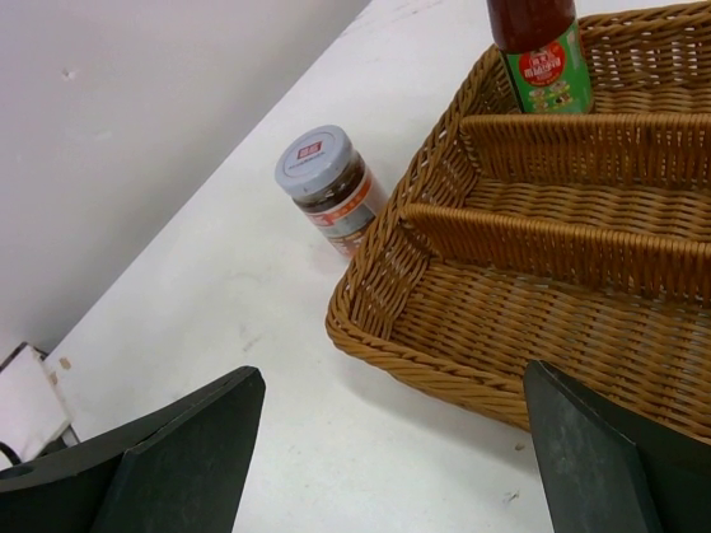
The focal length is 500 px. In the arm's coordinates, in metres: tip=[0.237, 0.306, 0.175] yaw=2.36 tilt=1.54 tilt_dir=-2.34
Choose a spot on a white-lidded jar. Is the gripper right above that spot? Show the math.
White-lidded jar: pixel (326, 177)
Where the gripper would land: (529, 512)
Offset right in the image ≈ -0.085 m
Offset up in the image ≈ 0.212 m
Image right, in the arm's axes = (cos(yaw), sin(yaw)) = (cos(2.36), sin(2.36)) = (-0.710, 0.704)
Image up, in the arm's axes = (-sin(yaw), cos(yaw)) = (-0.704, -0.710)
Move = offset right · image right + offset up · image up = -0.085 · (-0.710, 0.704) + 0.212 · (-0.704, -0.710) = (-0.089, -0.210) m
Goal = tip + move = (0.237, 0.306) + (-0.089, -0.210) = (0.148, 0.096) m
Distance to move = √((-0.089)² + (-0.210)²) = 0.228 m
Lined up (within 0.02 m)? 0.228 ≥ 0.02, so no
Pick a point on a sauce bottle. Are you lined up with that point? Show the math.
Sauce bottle: pixel (536, 32)
Where the gripper would land: (529, 512)
Offset right in the image ≈ 0.074 m
Offset up in the image ≈ 0.239 m
Image right, in the arm's axes = (cos(yaw), sin(yaw)) = (cos(2.36), sin(2.36)) = (-0.710, 0.704)
Image up, in the arm's axes = (-sin(yaw), cos(yaw)) = (-0.704, -0.710)
Move = offset right · image right + offset up · image up = 0.074 · (-0.710, 0.704) + 0.239 · (-0.704, -0.710) = (-0.221, -0.118) m
Goal = tip + move = (0.237, 0.306) + (-0.221, -0.118) = (0.016, 0.188) m
Distance to move = √((-0.221)² + (-0.118)²) = 0.251 m
Lined up (within 0.02 m)? 0.251 ≥ 0.02, so no
